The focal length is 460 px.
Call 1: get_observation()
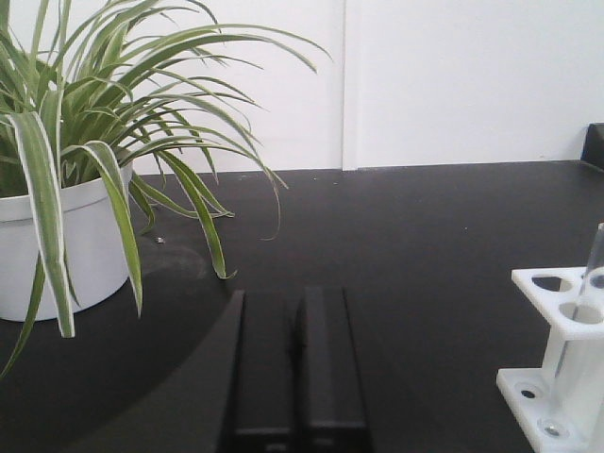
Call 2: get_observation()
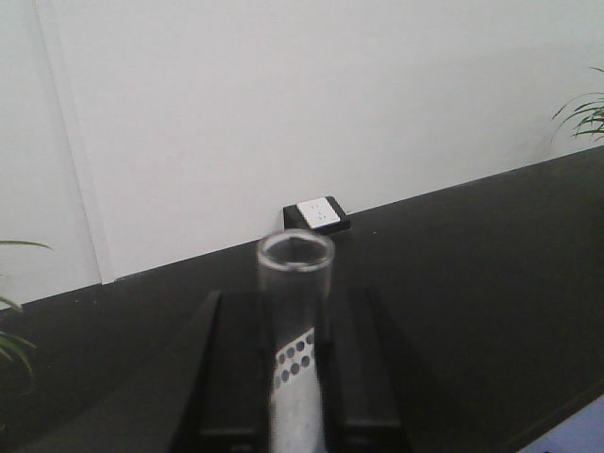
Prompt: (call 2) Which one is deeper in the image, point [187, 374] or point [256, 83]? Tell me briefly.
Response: point [256, 83]

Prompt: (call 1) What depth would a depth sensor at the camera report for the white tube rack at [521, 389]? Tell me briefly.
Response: Estimated at 33.1 centimeters.

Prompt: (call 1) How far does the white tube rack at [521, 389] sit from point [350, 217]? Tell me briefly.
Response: About 33.9 centimeters.

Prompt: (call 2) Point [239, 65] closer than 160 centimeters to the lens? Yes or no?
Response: Yes.

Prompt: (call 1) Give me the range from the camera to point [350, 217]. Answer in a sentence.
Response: The camera is 64.0 centimeters from point [350, 217].

